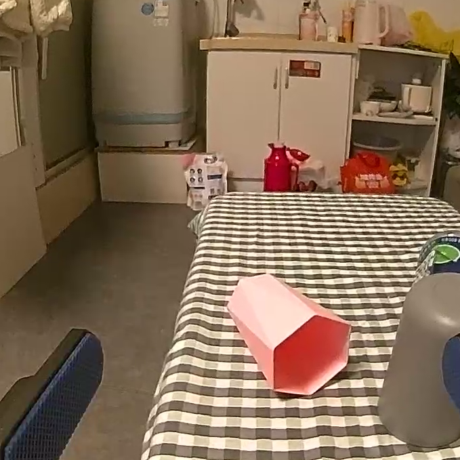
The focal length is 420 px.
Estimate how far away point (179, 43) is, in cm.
178.5
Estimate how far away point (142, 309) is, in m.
1.218
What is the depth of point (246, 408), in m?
0.270
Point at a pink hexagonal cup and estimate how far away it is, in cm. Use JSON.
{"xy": [295, 340], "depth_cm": 26.5}
